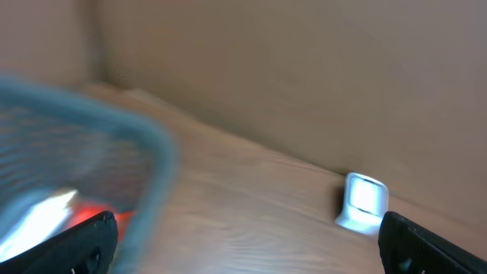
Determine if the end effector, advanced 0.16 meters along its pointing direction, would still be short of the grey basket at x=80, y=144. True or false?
true
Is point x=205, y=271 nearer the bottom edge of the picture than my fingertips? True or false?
true
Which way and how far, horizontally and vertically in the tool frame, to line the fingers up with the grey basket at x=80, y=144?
23.0 centimeters left; 8.8 centimeters down
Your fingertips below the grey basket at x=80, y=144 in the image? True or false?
true
